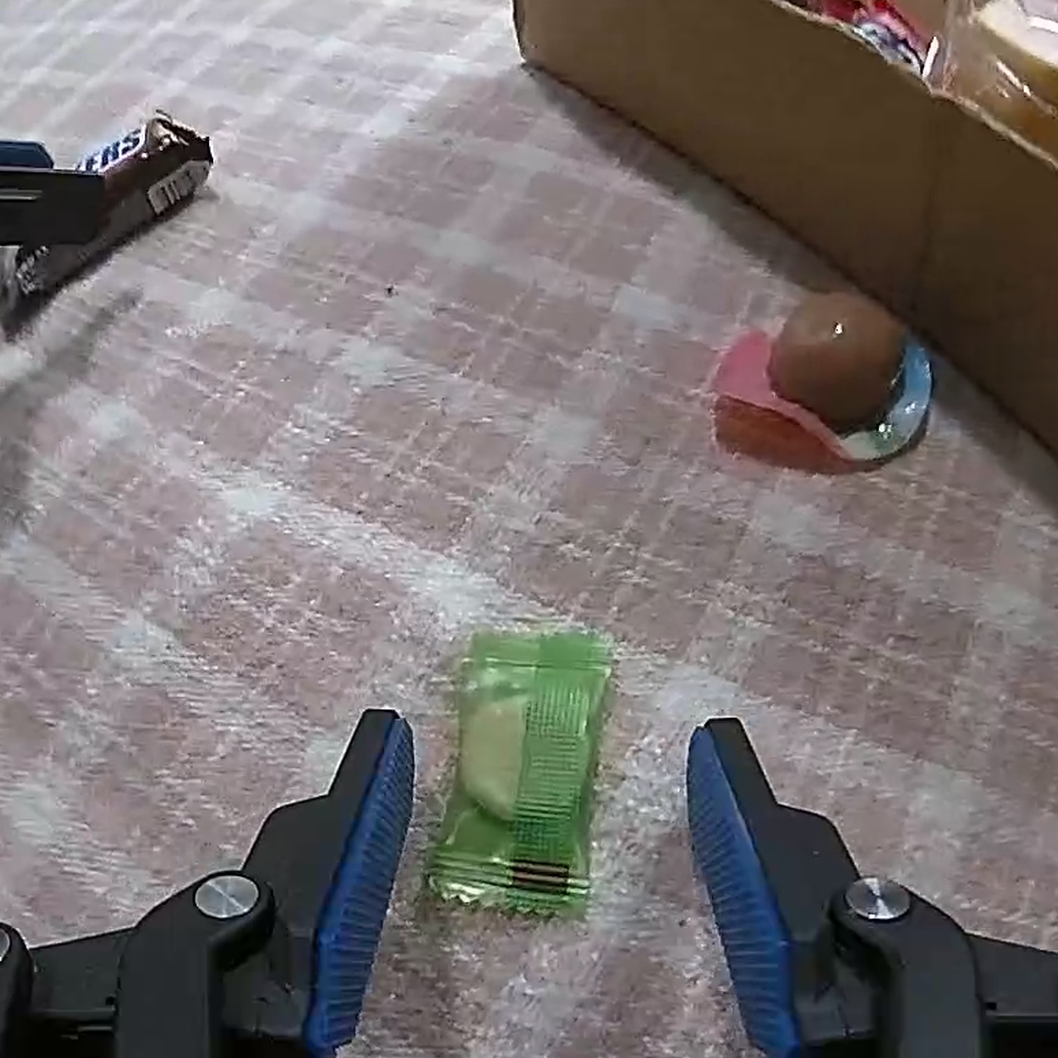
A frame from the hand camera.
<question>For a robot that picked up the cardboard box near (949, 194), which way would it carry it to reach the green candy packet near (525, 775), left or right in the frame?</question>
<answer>left</answer>
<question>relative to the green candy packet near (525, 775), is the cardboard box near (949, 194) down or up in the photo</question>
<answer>up</answer>
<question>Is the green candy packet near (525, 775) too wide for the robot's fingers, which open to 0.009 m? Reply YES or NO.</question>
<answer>YES</answer>
